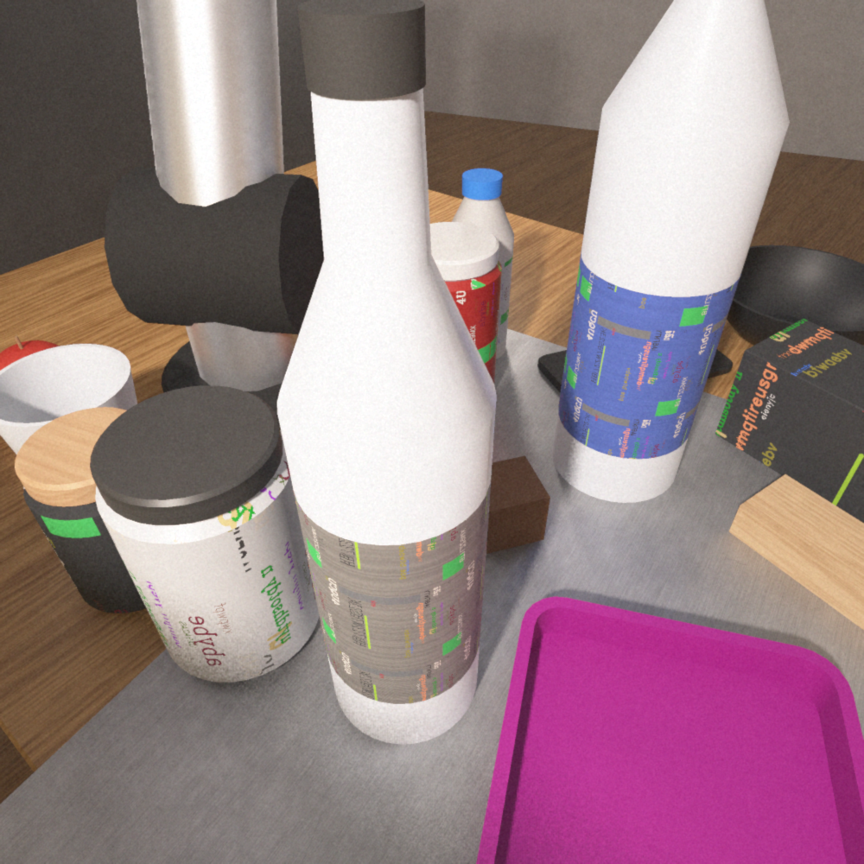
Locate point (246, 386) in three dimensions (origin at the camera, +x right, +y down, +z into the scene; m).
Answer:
(-0.136, -0.033, 0.482)

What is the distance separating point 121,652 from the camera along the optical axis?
362mm

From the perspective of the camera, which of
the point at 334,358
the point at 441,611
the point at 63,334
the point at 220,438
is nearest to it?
the point at 334,358

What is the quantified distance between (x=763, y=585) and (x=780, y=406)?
12.4cm

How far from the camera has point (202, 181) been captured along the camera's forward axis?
0.400 meters

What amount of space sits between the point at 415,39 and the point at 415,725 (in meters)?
0.278

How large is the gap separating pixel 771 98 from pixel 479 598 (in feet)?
0.845

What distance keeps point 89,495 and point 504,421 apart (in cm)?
29.5

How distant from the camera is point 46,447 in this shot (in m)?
0.334

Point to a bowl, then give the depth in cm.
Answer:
[797, 293], 62.5 cm

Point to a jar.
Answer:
(209, 529)

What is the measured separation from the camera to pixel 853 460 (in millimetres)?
413

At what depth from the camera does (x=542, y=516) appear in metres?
0.403

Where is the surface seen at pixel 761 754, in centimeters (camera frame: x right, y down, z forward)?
(15.7, 15.4, 31.3)

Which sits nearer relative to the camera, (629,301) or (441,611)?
(441,611)

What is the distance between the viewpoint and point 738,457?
47.6 cm

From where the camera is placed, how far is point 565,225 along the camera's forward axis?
256.8cm

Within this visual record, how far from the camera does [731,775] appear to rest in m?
0.306

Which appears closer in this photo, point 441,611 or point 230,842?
point 441,611
